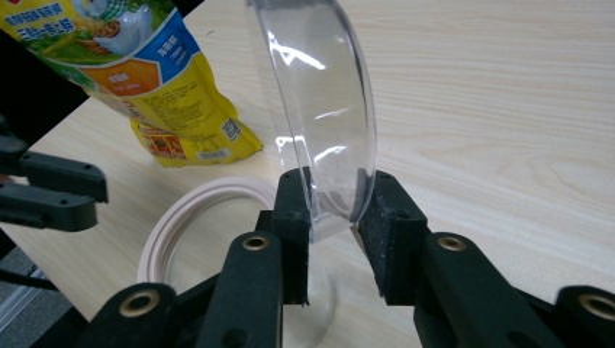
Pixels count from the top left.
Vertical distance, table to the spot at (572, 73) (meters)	0.000
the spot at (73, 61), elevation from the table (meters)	0.133
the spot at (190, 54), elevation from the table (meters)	0.114
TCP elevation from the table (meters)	0.122
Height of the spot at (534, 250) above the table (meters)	0.000
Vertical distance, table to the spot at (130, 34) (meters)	0.141
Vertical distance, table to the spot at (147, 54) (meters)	0.127
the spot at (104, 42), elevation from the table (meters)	0.142
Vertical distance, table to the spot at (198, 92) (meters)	0.087
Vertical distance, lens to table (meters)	0.214
